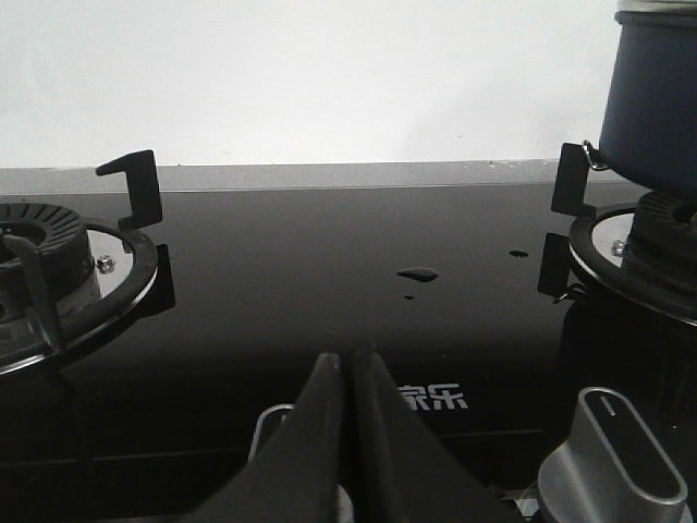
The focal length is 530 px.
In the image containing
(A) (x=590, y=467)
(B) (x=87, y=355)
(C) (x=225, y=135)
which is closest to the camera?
(A) (x=590, y=467)

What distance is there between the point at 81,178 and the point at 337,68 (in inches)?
10.28

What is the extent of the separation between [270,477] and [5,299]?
0.240 meters

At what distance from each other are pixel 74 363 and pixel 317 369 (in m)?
0.192

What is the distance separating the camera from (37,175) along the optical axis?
504 millimetres

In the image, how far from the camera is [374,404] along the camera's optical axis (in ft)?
0.271

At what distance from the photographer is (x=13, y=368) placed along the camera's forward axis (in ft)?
0.782

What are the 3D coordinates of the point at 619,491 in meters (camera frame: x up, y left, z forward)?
(-0.070, -0.074, 0.148)

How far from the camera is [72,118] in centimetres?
51.1

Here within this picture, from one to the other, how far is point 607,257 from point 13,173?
1.690 feet

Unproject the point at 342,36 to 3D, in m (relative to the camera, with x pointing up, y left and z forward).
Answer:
(0.190, 0.007, 0.508)

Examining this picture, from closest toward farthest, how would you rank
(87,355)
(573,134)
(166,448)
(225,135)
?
(166,448) → (87,355) → (225,135) → (573,134)

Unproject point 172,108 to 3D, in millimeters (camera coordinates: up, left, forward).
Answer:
(124, 170, 517)

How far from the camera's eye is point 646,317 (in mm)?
278

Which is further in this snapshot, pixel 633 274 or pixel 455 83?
pixel 455 83

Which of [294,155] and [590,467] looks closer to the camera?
[590,467]

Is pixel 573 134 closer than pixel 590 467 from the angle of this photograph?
No

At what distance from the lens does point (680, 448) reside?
0.654 feet

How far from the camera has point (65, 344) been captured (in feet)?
0.819

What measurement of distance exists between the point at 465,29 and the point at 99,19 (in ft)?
1.105

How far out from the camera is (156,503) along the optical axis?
6.99 inches

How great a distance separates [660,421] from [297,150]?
1.348 ft

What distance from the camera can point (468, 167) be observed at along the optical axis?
544 mm
